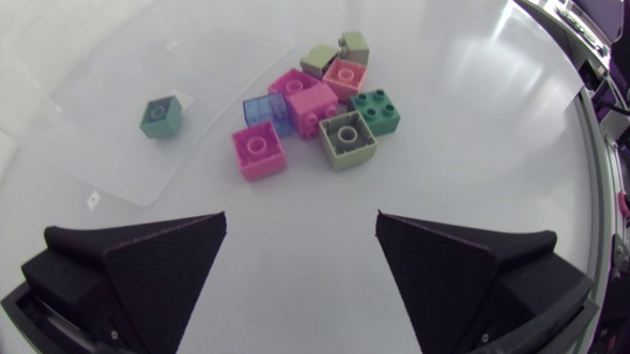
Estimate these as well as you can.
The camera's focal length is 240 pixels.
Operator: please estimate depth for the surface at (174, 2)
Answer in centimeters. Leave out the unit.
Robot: 34.1
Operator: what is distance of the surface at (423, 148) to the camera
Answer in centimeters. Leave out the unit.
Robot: 18.3
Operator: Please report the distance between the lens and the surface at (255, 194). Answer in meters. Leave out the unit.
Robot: 0.169
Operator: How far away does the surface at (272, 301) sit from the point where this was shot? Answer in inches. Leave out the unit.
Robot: 5.5
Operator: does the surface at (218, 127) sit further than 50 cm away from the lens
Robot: No.
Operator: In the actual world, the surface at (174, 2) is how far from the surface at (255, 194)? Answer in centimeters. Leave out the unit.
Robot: 47.4
